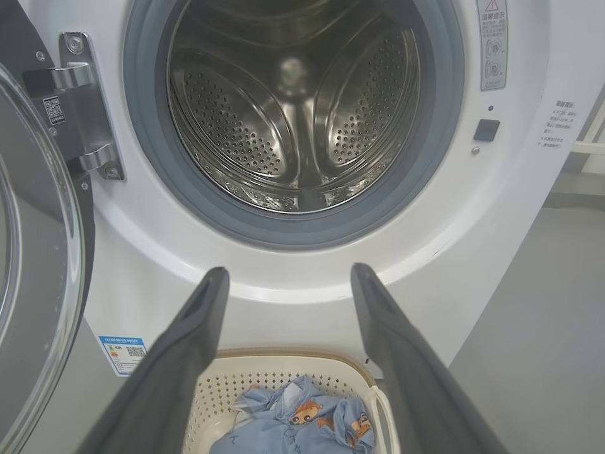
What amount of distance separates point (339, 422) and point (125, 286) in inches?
12.56

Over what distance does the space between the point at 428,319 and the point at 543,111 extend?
29.4cm

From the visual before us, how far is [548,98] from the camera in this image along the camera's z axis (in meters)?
0.286

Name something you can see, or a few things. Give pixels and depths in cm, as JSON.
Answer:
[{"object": "hinge", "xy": [78, 107], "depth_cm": 25.6}]

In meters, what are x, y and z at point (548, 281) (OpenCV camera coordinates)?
(0.644, 0.143, 0.818)

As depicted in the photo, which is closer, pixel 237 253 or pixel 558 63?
pixel 558 63

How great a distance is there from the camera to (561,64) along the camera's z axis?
0.886 ft

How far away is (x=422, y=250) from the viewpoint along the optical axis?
0.394 m

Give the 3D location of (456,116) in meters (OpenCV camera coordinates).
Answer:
(0.153, -0.109, 0.308)

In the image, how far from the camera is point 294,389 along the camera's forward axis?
45.1 cm

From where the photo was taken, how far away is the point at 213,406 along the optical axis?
0.464 m

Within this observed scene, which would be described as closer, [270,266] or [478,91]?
[478,91]

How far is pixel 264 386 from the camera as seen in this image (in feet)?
1.553

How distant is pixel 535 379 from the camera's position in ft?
1.901

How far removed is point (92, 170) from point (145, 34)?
5.73 inches

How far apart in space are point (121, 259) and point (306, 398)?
0.302 metres

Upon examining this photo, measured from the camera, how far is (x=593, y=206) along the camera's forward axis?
46.43 inches

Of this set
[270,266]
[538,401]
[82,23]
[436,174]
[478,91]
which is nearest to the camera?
[82,23]
